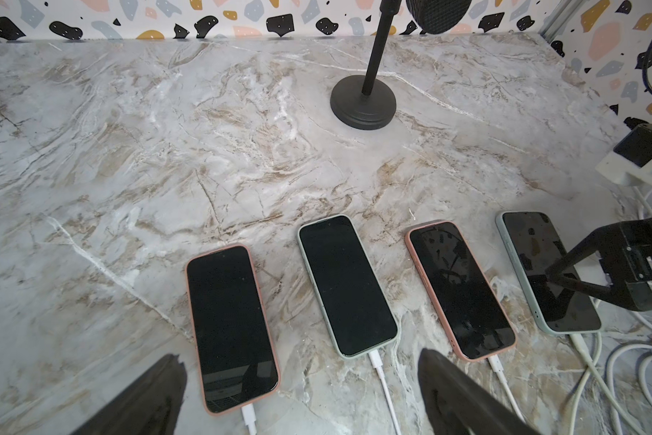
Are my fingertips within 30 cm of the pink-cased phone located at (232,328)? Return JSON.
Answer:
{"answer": true}
